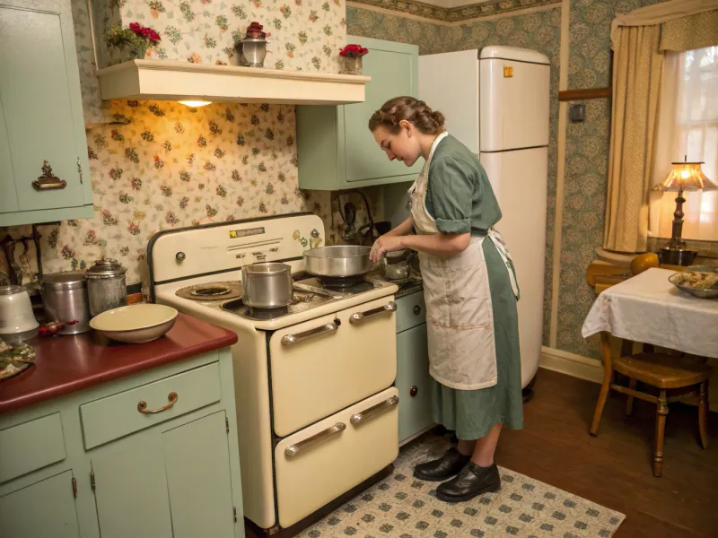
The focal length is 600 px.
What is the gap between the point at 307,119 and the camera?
2781 mm

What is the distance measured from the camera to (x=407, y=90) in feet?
9.61

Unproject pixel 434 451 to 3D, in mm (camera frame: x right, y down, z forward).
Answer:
(357, 861, 2812)

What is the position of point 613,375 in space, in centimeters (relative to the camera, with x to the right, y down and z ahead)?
(142, 59, 333)

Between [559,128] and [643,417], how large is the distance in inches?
65.2

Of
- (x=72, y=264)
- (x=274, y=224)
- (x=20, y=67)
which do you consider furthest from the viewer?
(x=274, y=224)

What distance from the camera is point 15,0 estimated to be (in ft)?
5.42

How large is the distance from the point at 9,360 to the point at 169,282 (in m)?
0.84

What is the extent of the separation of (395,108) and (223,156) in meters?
0.83

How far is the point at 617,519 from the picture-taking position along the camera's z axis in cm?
229

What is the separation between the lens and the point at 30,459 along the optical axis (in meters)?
1.49

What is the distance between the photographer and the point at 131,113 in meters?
2.28

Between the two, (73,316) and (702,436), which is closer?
(73,316)

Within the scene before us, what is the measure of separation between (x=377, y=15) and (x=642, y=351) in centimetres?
237

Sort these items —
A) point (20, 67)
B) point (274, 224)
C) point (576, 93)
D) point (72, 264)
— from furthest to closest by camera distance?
1. point (576, 93)
2. point (274, 224)
3. point (72, 264)
4. point (20, 67)

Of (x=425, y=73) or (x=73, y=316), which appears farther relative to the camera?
(x=425, y=73)

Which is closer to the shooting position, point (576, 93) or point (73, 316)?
point (73, 316)

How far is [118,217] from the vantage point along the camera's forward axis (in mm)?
2305

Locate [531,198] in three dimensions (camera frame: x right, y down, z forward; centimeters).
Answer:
(93, -38, 321)

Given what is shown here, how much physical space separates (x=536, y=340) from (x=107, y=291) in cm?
230

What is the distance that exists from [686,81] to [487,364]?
1.88 m

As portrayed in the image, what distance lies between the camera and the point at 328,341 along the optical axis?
2182 mm

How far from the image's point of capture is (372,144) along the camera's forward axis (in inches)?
109
